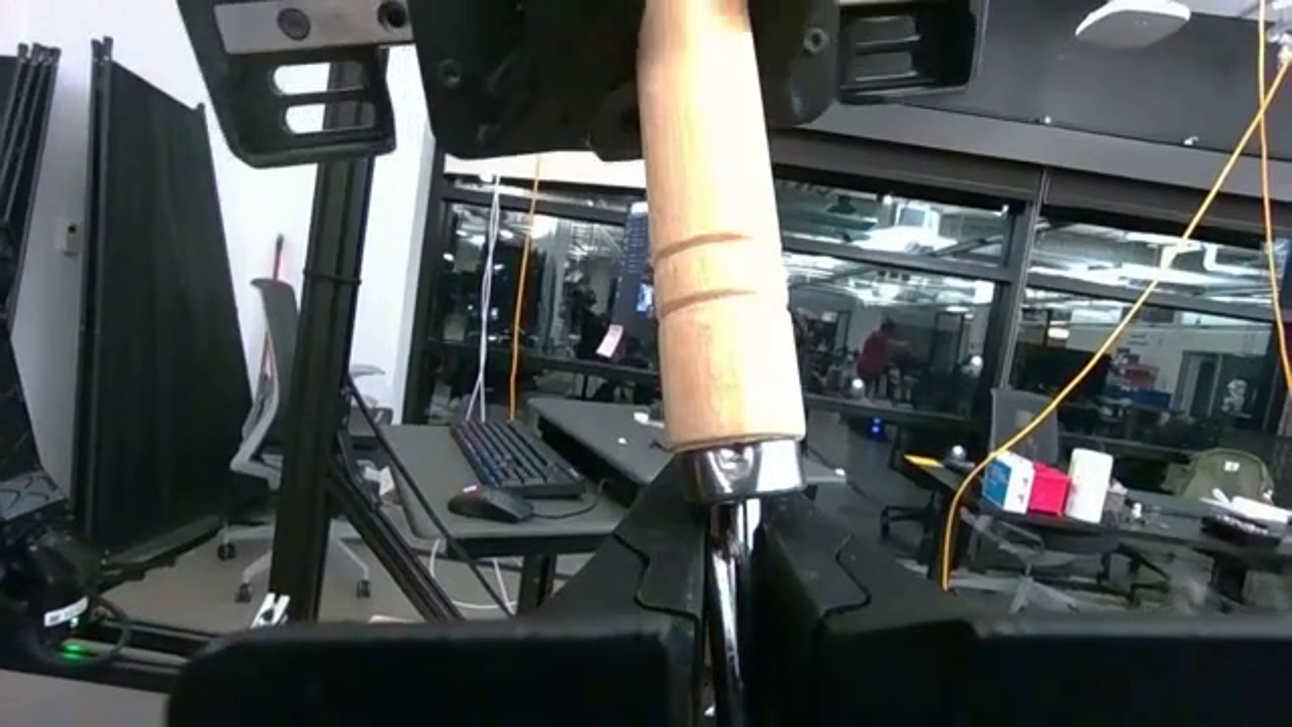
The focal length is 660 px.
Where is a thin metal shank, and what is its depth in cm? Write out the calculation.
Position in the image: (747, 471)
Edges: (690, 480), (800, 464)
Apparent size = √((800 - 690)² + (480 - 464)²) = 111 px
Actual size ≈ 1.4 cm
Distance = focal length · actual size / apparent size = 660 · 1.4 / 111 = 8.3 cm
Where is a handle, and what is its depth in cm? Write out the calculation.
Position in the image: (729, 362)
Edges: (651, 227), (775, 213)
Apparent size = √((775 - 651)² + (227 - 213)²) = 125 px
Actual size ≈ 1.6 cm
Distance = focal length · actual size / apparent size = 660 · 1.6 / 125 = 8.4 cm
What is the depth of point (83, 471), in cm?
221.0
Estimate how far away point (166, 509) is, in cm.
256.3
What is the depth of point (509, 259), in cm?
360.6
